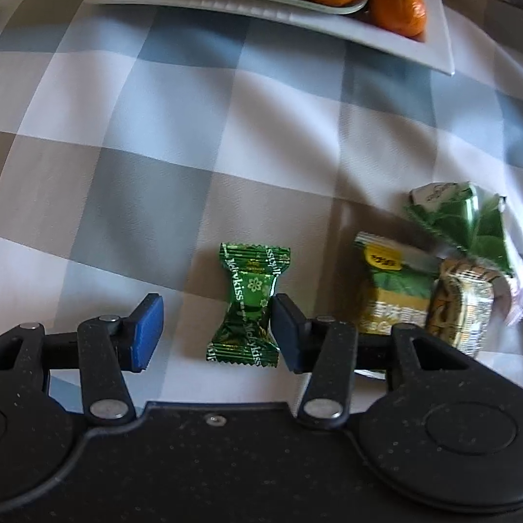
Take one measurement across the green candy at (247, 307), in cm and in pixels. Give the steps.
Actual span ~ 5.5 cm
Edges: (241, 364), (255, 244)
Span in pixels = sqrt((255 - 241)**2 + (364 - 244)**2) = 121 px
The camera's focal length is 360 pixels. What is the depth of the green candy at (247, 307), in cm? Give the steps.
Distance = focal length * actual span / span in pixels = 360 * 5.5 / 121 = 16.4 cm
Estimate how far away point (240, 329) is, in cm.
14.9
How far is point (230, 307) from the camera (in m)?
0.153
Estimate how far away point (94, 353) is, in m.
0.079
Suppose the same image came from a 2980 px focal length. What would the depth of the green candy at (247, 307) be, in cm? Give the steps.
Distance = focal length * actual span / span in pixels = 2980 * 5.5 / 121 = 135.5 cm
